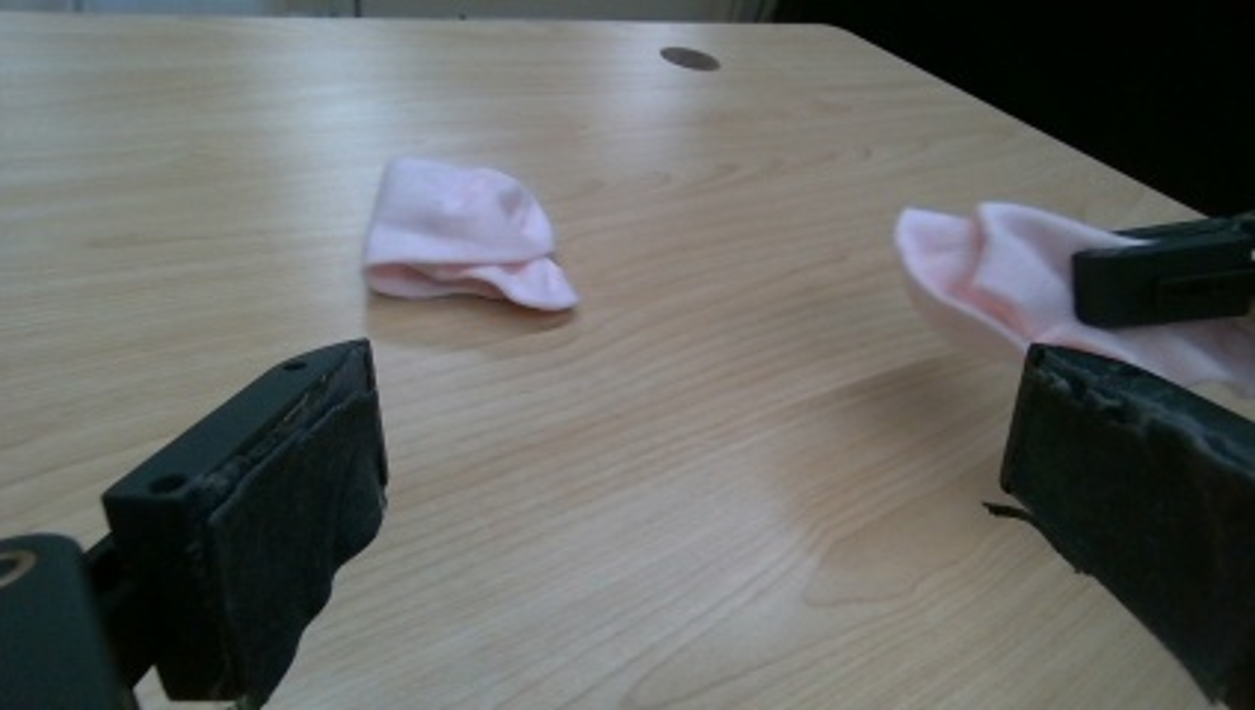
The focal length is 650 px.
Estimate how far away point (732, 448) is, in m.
0.22
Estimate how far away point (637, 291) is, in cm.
27.1
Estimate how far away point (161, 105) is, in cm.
31.3
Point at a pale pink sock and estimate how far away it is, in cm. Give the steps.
Location: (460, 238)
Opposite edges: (370, 224), (550, 240)
Size in the image = sqrt((550 - 370)**2 + (240 - 224)**2) = 181 px
Physical size ~ 6.9 cm
Depth = focal length * physical size / size in the image = 650 * 6.9 / 181 = 24.8 cm
